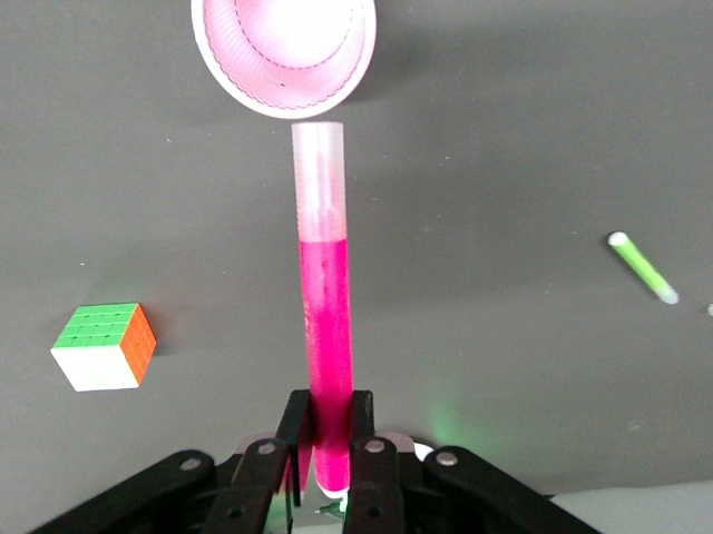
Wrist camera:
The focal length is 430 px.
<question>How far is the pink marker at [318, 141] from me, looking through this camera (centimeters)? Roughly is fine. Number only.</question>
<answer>13</answer>
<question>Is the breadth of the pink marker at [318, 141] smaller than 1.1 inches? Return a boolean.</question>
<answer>True</answer>
